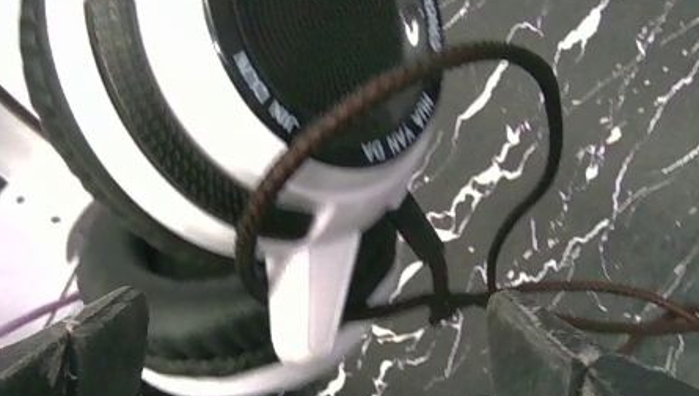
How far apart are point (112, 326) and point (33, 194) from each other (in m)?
0.149

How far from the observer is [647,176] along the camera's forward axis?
0.337 m

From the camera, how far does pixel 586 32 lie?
383mm

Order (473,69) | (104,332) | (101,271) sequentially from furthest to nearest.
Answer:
(473,69), (101,271), (104,332)

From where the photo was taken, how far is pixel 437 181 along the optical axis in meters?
0.433

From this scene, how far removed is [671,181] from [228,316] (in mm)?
245

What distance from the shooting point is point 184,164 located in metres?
0.129

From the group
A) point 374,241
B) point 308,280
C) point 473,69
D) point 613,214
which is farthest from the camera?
point 473,69

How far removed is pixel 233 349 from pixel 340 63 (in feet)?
0.265

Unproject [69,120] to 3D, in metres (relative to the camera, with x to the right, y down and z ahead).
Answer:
(-0.053, -0.015, 0.129)

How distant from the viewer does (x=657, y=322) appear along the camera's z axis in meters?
0.313

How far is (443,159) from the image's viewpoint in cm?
43.3

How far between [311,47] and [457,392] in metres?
0.291

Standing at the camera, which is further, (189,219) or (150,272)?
(150,272)

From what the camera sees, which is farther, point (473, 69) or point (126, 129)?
point (473, 69)

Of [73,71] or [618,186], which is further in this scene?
[618,186]

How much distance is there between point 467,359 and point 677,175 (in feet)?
0.484

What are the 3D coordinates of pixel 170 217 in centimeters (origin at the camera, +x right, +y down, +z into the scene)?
(-3.5, 0.4, 13.4)

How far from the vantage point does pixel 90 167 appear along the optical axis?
0.133m

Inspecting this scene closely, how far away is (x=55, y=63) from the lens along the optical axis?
0.415 feet

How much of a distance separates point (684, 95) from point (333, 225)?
257 millimetres

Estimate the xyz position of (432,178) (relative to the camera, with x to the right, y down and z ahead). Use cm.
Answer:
(5.3, -1.2, 43.5)

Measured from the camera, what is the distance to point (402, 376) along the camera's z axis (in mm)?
412
